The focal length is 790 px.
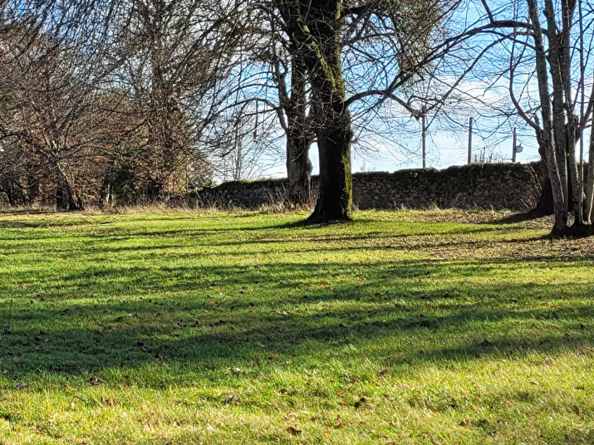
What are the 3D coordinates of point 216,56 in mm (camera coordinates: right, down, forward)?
(-1482, -3063, 14695)

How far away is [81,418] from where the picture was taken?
14.1 ft

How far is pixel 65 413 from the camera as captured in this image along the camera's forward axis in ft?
14.5

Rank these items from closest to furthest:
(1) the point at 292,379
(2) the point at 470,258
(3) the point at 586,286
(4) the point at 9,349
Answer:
1. (1) the point at 292,379
2. (4) the point at 9,349
3. (3) the point at 586,286
4. (2) the point at 470,258

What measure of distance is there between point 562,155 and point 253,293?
888cm

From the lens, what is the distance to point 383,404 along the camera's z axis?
453 cm

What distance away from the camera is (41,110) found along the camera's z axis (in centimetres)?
2350

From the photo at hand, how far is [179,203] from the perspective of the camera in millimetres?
31148

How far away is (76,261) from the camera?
12299mm

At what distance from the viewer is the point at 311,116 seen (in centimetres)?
1586

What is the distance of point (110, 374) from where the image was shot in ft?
17.4

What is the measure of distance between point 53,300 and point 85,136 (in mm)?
19313

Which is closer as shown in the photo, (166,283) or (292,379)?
(292,379)

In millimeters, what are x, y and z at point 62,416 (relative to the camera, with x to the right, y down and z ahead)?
(-1281, 1063, 4341)

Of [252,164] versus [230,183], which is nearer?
[252,164]

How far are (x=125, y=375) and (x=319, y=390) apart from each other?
1334mm

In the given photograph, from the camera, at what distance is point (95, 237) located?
57.2ft

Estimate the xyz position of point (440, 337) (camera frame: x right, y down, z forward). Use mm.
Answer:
(1138, 912, 6243)

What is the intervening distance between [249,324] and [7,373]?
2272 mm

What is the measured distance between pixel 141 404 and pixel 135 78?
12.6 meters

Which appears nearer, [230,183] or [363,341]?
[363,341]

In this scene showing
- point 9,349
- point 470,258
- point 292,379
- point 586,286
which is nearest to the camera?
point 292,379

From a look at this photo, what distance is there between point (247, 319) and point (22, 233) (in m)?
13.6
